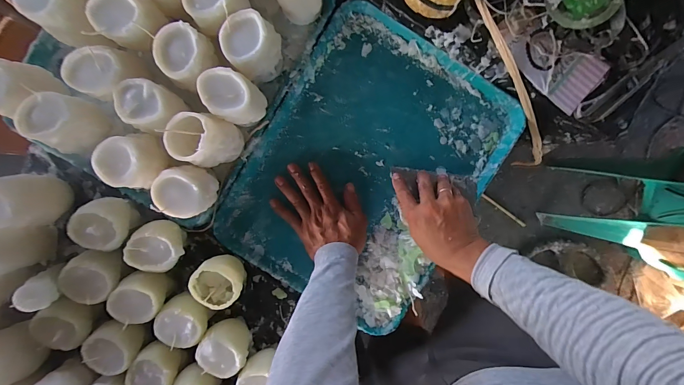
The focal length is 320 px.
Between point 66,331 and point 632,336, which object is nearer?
point 632,336

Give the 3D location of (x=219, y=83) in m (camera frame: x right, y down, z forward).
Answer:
(-0.156, -0.139, 0.404)

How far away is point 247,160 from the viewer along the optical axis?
0.50 metres

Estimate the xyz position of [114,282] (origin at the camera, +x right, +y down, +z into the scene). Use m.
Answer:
(-0.329, 0.131, 0.458)

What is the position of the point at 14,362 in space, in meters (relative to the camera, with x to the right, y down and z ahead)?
(-0.453, 0.235, 0.438)

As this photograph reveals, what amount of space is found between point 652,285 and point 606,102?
3.991ft

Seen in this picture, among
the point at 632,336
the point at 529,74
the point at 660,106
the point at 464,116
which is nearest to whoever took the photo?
the point at 632,336

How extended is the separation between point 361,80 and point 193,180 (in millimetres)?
293

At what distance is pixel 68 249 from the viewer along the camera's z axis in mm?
511

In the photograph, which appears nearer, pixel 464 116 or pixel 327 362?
pixel 327 362

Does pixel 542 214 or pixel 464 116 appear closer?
pixel 464 116

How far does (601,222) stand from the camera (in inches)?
39.23

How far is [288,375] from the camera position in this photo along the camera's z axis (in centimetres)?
32.1

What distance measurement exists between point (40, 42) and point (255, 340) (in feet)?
1.92

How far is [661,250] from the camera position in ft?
2.64

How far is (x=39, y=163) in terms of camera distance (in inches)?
20.53

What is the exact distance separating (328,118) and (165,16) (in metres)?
0.27

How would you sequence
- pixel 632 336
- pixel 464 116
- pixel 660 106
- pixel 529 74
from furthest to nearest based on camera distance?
pixel 660 106 > pixel 464 116 > pixel 529 74 > pixel 632 336

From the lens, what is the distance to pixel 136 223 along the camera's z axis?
48.9 cm

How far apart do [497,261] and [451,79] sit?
0.29 m

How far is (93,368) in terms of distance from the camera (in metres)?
0.46

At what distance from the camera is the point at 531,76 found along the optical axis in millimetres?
461

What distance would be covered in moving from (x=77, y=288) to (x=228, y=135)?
30.6cm
